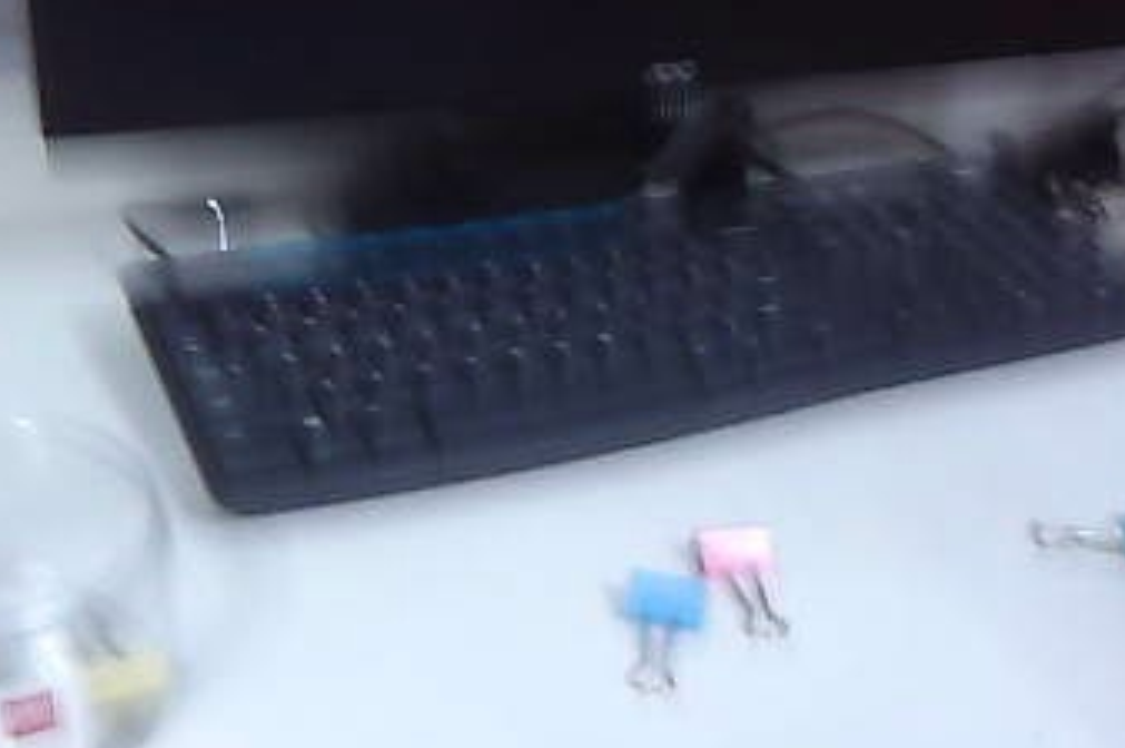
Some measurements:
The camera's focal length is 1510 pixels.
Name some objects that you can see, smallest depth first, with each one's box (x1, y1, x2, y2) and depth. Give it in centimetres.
blue binder clip: [621, 568, 704, 695], 49.1 cm
pink binder clip: [694, 528, 791, 638], 51.6 cm

